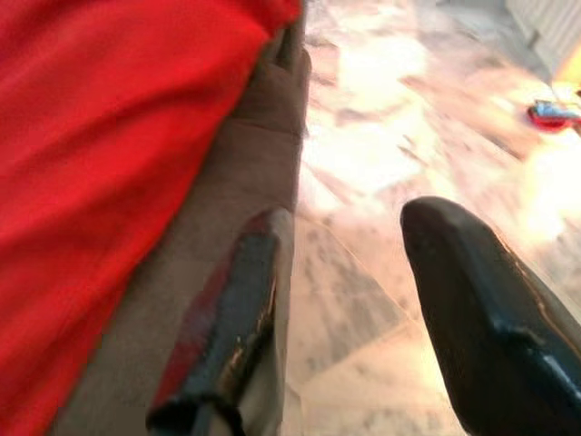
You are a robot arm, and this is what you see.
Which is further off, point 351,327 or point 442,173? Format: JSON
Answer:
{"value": "point 442,173"}
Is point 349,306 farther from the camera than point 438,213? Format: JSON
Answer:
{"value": true}
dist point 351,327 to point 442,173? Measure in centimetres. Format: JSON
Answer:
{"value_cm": 49.0}
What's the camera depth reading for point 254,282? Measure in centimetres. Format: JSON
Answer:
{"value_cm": 6.2}
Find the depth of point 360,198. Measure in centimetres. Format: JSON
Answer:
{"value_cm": 89.1}
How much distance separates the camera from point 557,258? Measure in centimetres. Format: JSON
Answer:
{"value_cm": 86.3}
